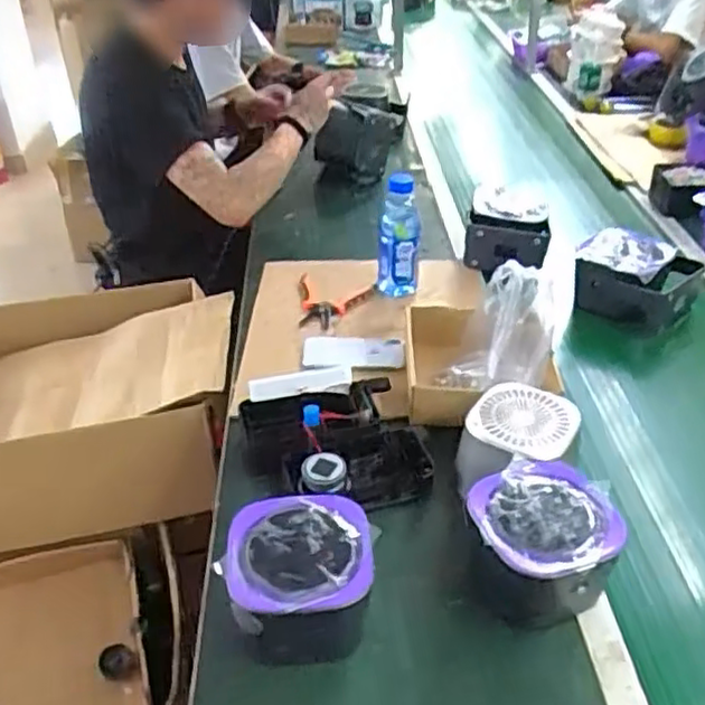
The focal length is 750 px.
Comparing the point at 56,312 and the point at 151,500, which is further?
the point at 56,312

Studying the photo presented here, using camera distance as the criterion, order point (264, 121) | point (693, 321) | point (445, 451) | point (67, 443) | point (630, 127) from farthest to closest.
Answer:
point (630, 127) > point (264, 121) > point (693, 321) > point (67, 443) > point (445, 451)

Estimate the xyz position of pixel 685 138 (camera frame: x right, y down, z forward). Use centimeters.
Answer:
(82.9, -53.4, 186.7)

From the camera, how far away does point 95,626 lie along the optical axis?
3.802 ft

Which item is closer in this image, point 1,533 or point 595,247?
point 1,533

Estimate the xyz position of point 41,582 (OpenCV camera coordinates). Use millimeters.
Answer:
(-491, 364, 1186)

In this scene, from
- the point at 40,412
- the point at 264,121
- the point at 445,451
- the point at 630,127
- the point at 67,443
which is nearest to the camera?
the point at 445,451

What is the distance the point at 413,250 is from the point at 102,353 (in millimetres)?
606

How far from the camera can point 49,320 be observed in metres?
1.405

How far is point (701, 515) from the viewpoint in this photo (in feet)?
4.253

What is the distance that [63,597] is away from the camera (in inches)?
46.35

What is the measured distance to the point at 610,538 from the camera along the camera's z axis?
744mm

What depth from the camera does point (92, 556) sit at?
1206mm

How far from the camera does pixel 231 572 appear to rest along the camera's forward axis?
70.9 cm

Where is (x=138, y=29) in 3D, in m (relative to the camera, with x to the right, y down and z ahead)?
(-0.418, -0.630, 1.463)

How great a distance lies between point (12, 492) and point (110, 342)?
0.356m

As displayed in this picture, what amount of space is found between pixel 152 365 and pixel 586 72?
1660mm

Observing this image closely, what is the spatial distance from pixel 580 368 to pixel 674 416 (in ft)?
0.575

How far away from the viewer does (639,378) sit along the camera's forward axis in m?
1.295

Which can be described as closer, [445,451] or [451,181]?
[445,451]

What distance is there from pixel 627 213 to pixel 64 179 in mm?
1902

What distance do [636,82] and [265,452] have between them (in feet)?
6.249

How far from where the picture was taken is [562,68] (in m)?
2.461
